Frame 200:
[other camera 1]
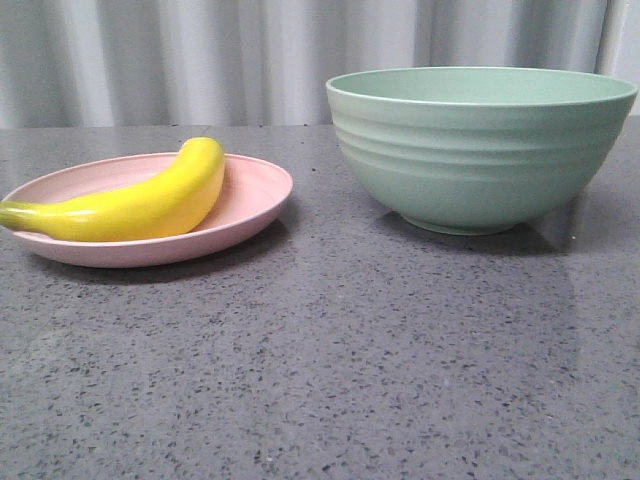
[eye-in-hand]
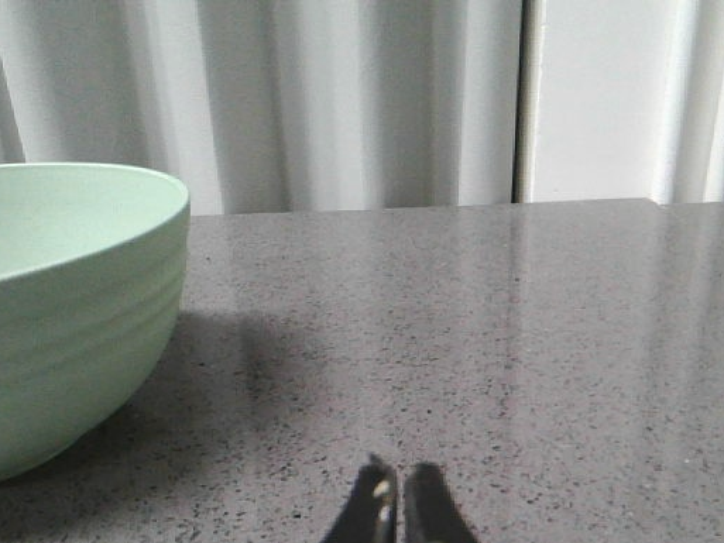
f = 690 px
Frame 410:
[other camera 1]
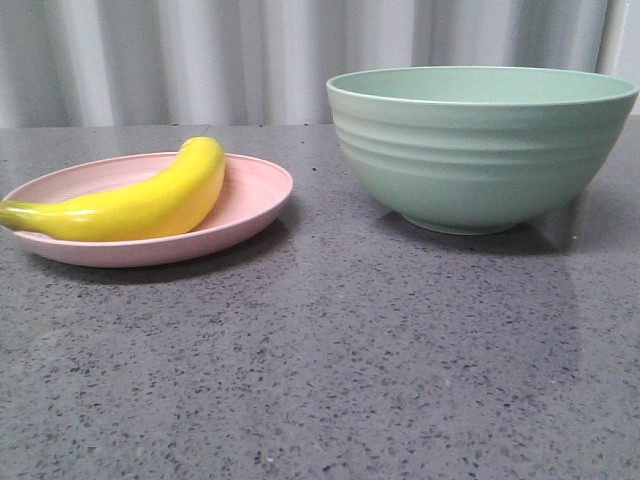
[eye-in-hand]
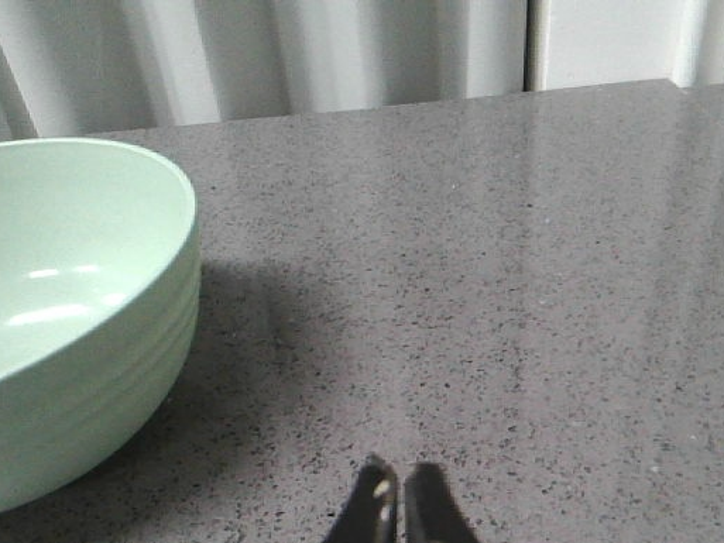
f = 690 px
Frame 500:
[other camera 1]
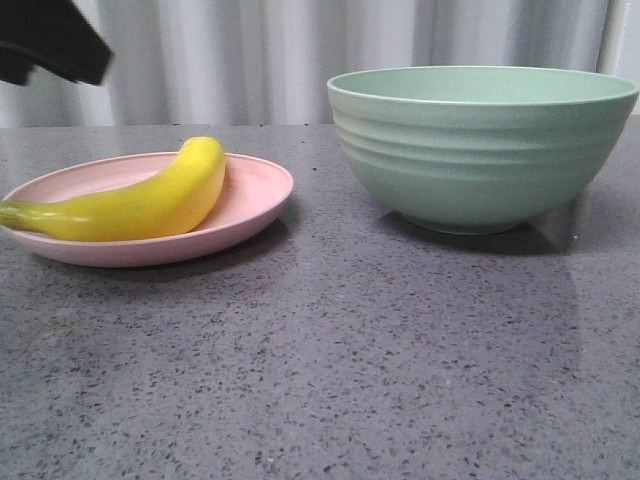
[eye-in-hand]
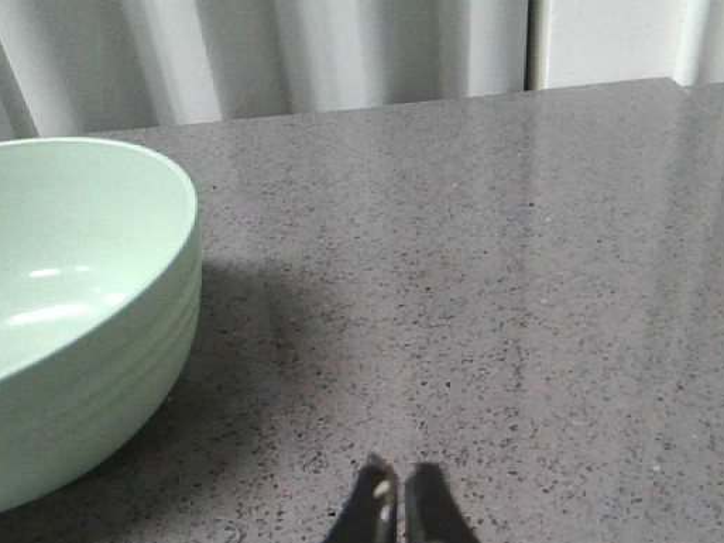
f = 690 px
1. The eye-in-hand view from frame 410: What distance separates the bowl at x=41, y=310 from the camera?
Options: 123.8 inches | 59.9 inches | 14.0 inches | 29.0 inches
14.0 inches
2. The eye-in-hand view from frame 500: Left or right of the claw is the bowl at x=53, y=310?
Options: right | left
left
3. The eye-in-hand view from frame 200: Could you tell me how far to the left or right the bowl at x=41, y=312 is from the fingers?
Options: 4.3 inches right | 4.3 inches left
4.3 inches left
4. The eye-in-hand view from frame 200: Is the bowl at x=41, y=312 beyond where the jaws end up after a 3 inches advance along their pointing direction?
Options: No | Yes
Yes
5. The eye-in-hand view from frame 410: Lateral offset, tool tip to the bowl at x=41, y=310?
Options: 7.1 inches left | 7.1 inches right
7.1 inches left
